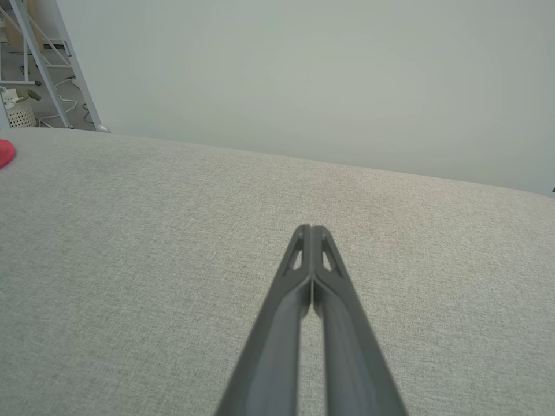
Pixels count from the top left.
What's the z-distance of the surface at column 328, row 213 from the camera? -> Around 331 millimeters.
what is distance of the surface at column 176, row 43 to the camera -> Around 607 millimeters.
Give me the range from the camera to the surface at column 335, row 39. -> I'd estimate 505 millimeters.
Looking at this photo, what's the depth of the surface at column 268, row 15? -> Depth: 518 millimeters.
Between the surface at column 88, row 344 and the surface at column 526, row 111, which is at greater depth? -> Farther: the surface at column 526, row 111
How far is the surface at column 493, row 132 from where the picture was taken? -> I'd estimate 510 millimeters.
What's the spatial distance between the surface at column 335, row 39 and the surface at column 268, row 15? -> Approximately 130 millimeters.
